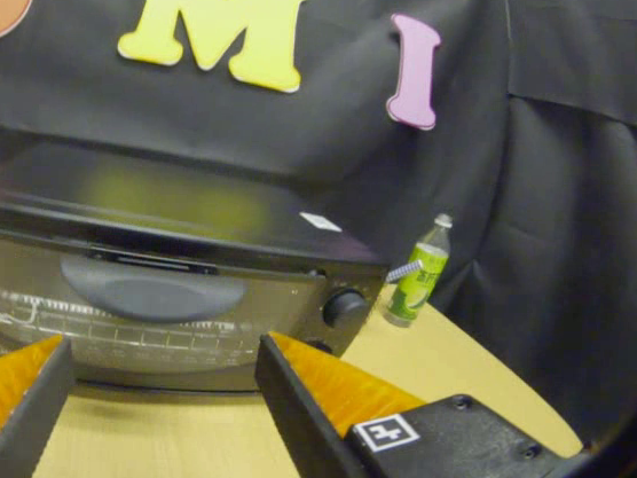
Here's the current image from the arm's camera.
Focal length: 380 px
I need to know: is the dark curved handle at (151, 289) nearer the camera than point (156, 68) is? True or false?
True.
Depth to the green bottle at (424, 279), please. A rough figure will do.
Approx. 57 cm.
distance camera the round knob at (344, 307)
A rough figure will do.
Approx. 26 cm.
